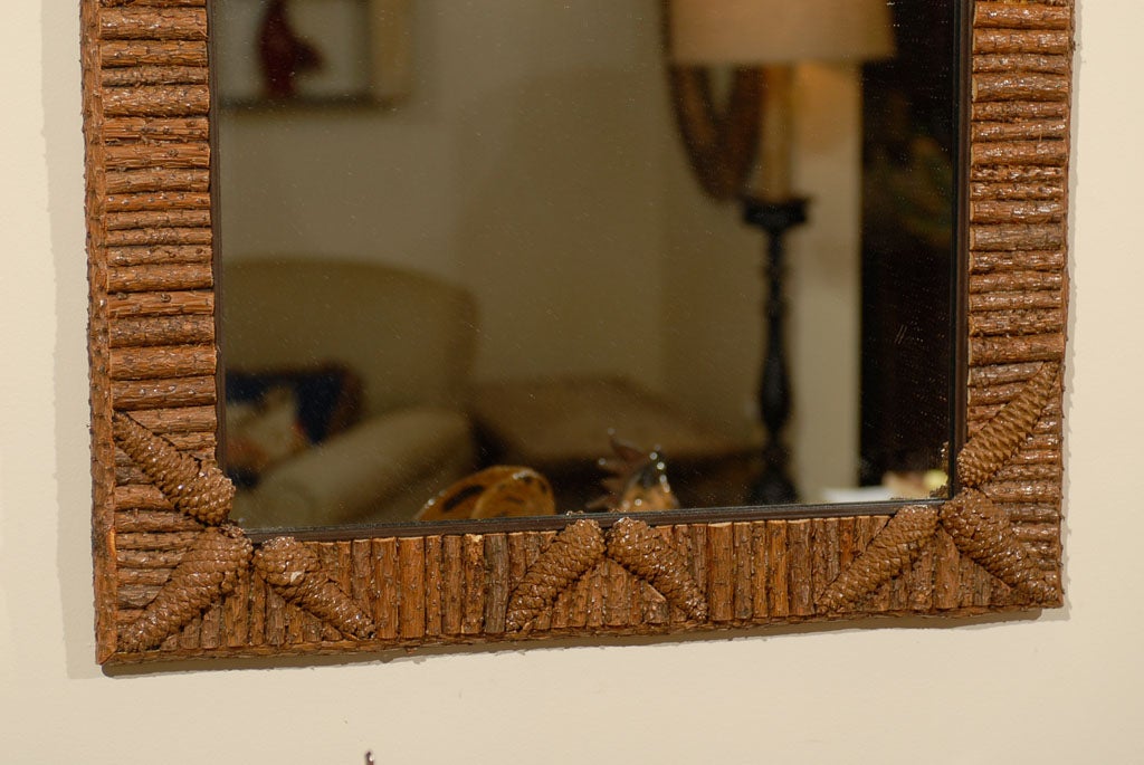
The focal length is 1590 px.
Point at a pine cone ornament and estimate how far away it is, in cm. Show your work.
Pixel: (191, 586)
Edge pixels: (129, 651), (242, 534)
Size in pixels = √((242 - 129)² + (651 - 534)²) = 163 px
Real size ≈ 11.5 cm
Depth = focal length · real size / size in pixels = 1590 · 11.5 / 163 = 112.2 cm
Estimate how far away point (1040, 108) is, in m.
1.18
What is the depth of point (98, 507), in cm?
112.1
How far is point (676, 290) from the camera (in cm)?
117.8
